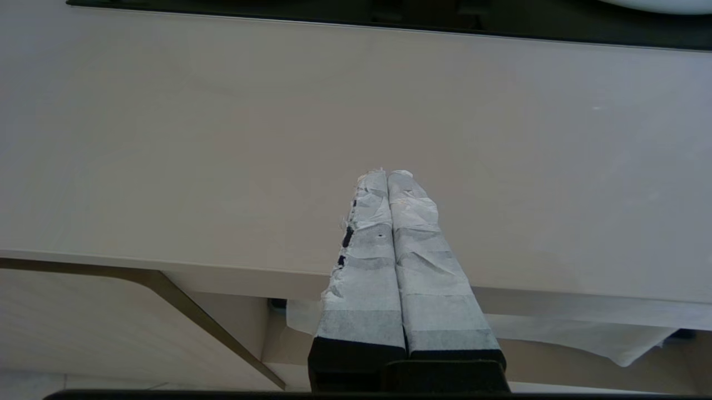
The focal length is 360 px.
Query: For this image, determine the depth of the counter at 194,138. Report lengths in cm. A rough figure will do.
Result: 27 centimeters
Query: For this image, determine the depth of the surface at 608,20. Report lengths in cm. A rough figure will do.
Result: 36 centimeters
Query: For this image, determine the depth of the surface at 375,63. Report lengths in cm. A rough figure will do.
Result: 32 centimeters
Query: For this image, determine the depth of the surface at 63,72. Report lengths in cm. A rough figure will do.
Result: 30 centimeters
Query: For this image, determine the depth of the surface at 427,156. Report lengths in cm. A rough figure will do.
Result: 26 centimeters
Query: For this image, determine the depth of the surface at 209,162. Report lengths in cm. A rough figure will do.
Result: 25 centimeters
